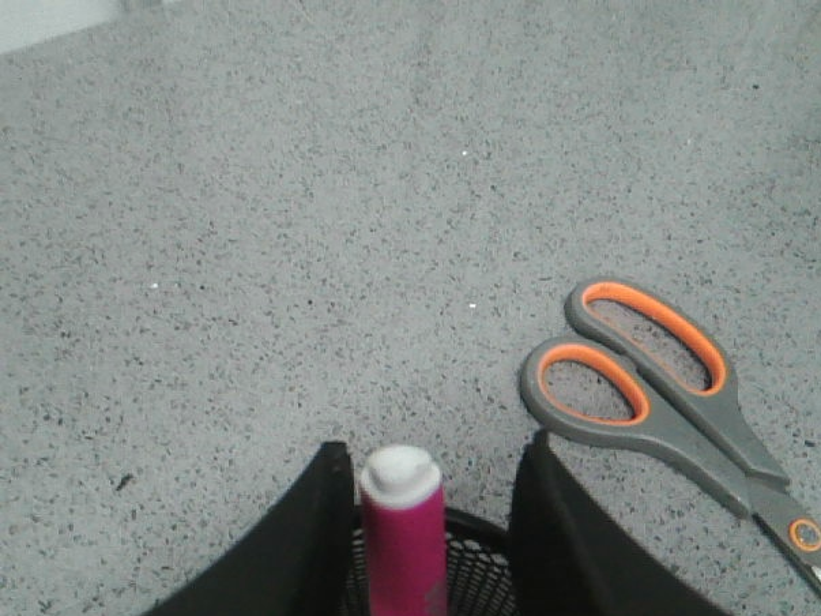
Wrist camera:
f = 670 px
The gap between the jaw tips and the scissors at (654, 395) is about 0.164 m.
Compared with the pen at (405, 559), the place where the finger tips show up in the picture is higher.
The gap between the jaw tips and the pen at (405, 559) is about 0.018 m.
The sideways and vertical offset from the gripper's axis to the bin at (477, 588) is 0.009 m to the right and 0.038 m down.
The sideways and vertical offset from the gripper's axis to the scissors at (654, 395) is 0.085 m to the right and 0.053 m down.
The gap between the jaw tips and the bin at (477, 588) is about 0.043 m.
